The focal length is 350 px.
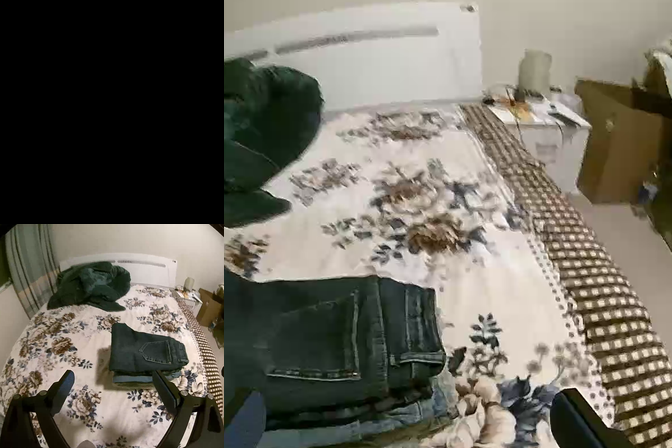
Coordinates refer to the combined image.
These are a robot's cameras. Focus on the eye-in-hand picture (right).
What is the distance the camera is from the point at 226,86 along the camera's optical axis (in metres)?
1.12

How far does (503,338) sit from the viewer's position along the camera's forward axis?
663mm

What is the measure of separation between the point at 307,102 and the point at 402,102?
48.3 cm

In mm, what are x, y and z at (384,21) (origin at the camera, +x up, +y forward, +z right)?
(963, 1441, -257)

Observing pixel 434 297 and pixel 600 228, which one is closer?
pixel 434 297

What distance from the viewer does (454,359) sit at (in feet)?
2.04

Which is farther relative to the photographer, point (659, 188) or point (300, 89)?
point (659, 188)

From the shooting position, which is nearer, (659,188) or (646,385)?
(646,385)

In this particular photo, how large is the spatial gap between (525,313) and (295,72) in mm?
1419

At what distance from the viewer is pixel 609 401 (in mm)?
552

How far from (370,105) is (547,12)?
1099 millimetres

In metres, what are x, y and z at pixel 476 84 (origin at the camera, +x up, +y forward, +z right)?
(0.738, 1.752, 0.162)

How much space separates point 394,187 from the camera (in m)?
1.09

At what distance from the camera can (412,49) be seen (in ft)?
5.11

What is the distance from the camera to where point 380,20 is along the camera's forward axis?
1429 millimetres

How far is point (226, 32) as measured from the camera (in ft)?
4.20

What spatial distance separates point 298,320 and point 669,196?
2.41m
